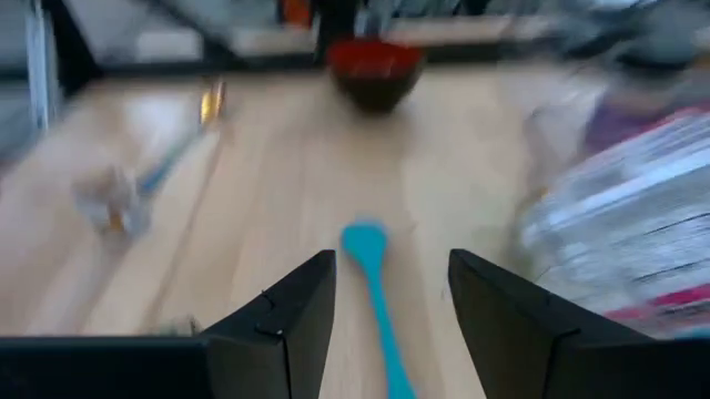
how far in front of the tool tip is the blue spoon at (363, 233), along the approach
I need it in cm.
roughly 15.9 cm
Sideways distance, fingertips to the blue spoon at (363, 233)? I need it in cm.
0.6 cm left
